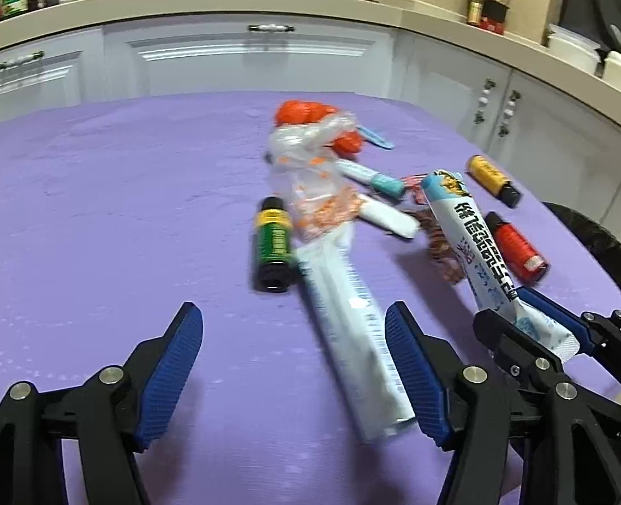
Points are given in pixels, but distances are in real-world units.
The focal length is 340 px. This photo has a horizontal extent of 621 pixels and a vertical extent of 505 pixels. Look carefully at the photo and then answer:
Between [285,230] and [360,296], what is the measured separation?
0.224ft

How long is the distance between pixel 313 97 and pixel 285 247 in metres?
0.353

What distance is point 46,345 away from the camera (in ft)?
0.444

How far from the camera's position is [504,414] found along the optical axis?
63mm

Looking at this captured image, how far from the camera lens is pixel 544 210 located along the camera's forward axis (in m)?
0.314

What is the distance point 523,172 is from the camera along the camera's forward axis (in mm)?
652

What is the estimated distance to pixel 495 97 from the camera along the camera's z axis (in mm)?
645

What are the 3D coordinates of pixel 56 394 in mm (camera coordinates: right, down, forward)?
(-67, 40, 65)

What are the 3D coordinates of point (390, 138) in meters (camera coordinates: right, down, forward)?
(0.097, -0.134, 0.379)

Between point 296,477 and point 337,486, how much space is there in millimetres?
18

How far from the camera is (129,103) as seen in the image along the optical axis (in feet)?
1.295

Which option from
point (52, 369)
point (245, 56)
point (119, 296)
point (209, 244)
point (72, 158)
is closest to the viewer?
point (52, 369)

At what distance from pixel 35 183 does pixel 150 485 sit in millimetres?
285

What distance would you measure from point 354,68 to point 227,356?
0.920 m

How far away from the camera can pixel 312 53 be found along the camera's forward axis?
76.8 cm

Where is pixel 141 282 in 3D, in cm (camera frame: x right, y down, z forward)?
(-9.9, 1.9, 18.1)

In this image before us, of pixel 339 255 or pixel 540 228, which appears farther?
pixel 540 228

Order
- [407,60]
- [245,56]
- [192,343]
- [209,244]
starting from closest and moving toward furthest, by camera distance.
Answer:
[192,343]
[209,244]
[245,56]
[407,60]

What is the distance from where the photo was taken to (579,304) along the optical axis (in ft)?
0.687

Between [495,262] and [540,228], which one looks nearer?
[495,262]

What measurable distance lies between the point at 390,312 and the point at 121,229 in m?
0.190

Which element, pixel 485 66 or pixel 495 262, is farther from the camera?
pixel 485 66

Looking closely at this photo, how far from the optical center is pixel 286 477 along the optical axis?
0.117 meters
